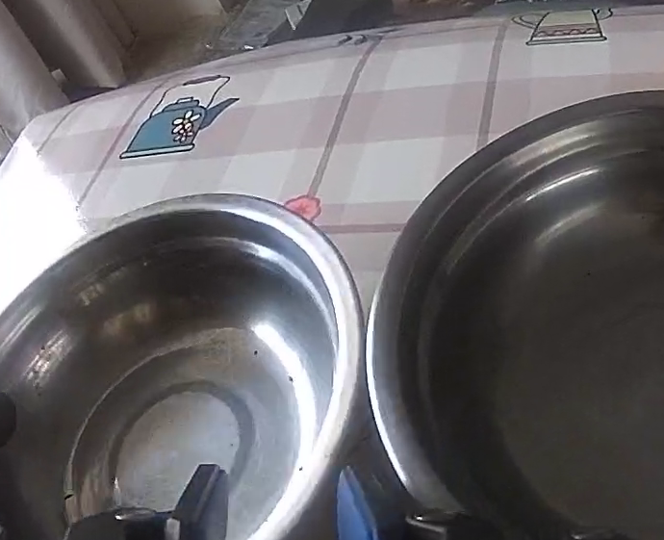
### distance from camera to the spot at (426, 344) in cm?
approximately 19.9 centimetres

### distance from camera to the spot at (383, 75) in cm?
approximately 35.4 centimetres

### distance from camera to the spot at (498, 408) in cm?
approximately 20.4 centimetres

### distance from camera to the spot at (192, 135) in cm?
approximately 38.0 centimetres

### distance from camera to the spot at (635, 41) in cm?
approximately 31.0 centimetres

### distance from camera to the spot at (205, 153) in cm?
approximately 36.6 centimetres

